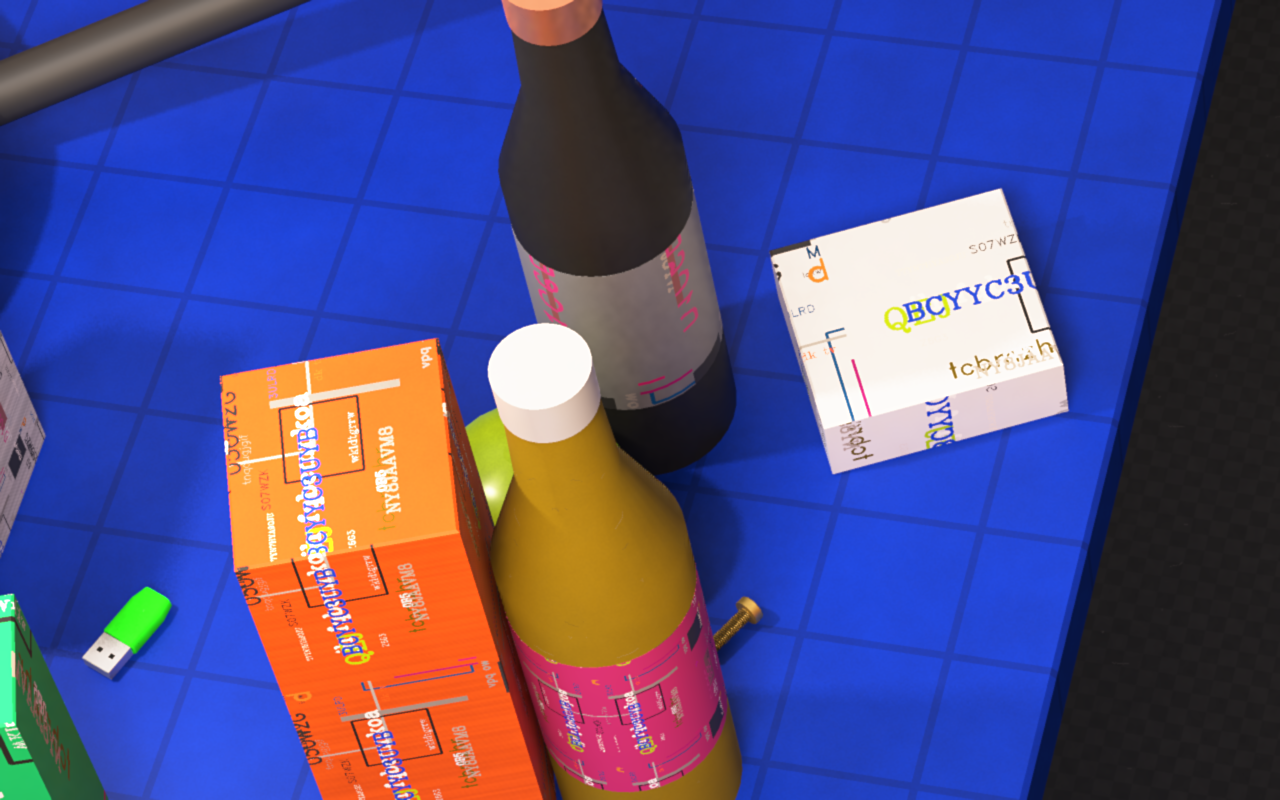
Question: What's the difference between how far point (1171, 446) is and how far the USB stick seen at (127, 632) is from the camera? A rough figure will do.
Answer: roughly 1.1m

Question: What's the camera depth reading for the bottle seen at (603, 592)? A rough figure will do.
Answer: roughly 1.4m

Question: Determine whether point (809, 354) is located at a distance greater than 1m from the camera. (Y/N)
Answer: Y

